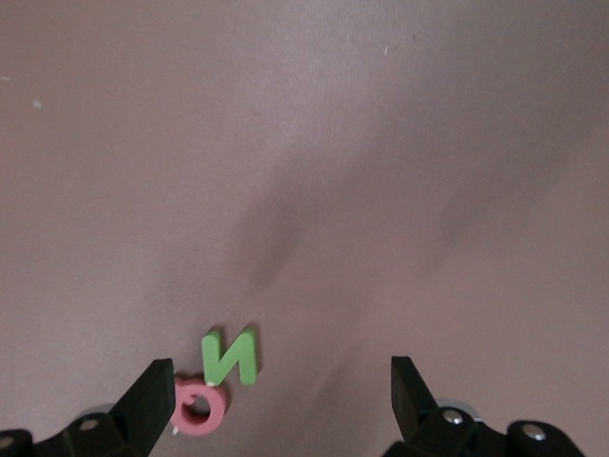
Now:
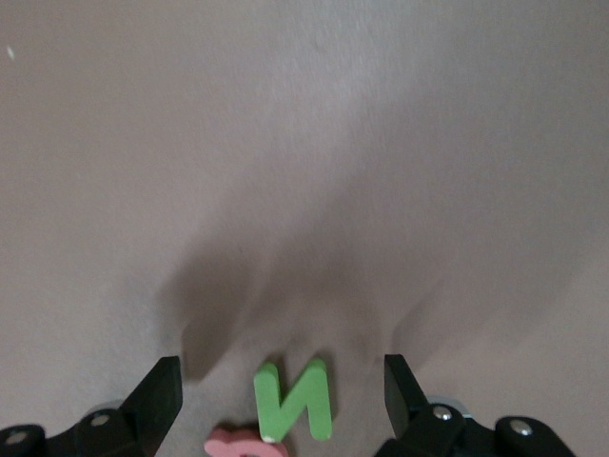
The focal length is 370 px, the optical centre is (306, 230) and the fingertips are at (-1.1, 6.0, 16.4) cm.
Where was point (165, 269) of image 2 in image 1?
[141, 261]
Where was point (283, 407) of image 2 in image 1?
[221, 361]
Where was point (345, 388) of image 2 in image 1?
[267, 350]
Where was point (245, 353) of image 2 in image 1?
[197, 324]
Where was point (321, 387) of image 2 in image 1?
[249, 348]
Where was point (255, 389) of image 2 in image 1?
[202, 349]
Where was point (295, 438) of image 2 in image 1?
[229, 383]
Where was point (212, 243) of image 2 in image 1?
[176, 244]
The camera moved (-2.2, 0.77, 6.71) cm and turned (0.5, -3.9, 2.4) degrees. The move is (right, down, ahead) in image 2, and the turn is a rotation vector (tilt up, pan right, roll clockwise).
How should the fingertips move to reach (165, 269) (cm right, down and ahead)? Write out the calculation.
Same point in image 1: (141, 261)
Lens distortion: small
Without the rotation = (141, 261) rotated by (-0.5, 3.9, -2.4) degrees = (172, 270)
Parallax in x = 172 − 165 = 7 px, too small to triangulate
Estimated depth ≈ 15.2 cm
Right of the camera = (x − centre x) × depth ÷ focal length = (165 − 306) × 15.2 ÷ 370 = -5.8 cm
Down from the camera = (y − centre y) × depth ÷ focal length = (269 − 230) × 15.2 ÷ 370 = 1.6 cm
From the fingertips = (right, down, depth) − fingertips = (-5.8, 1.6, 15.2) − (-1.1, 6.0, 16.4) = (-4.7, -4.4, -1.2) cm
Is that point where the fingertips would close? no
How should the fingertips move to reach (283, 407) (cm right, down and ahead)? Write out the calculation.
Same point in image 1: (221, 361)
Lens distortion: small
Without the rotation = (221, 361) rotated by (-0.5, 3.9, -2.4) degrees = (252, 366)
Parallax in y = 366 − 407 = -41 px
Pixels from centre = 366 − 230 = 136 px
Depth = (focal length × move down − pixels from centre × move ahead) ÷ parallax = (370 × 0.77 − 136 × 6.71) ÷ (-41) = (284.9 − 912.56) ÷ (-41) = -627.66 ÷ (-41) = 15.3 cm
Right of the camera = (x − centre x) × depth ÷ focal length = (283 − 306) × 15.3 ÷ 370 = -1.0 cm
Down from the camera = (y − centre y) × depth ÷ focal length = (407 − 230) × 15.3 ÷ 370 = 7.3 cm
From the fingertips = (right, down, depth) − fingertips = (-1.0, 7.3, 15.3) − (-1.1, 6.0, 16.4) = (0.1, 1.3, -1.1) cm
Is that point where the fingertips would close? maybe
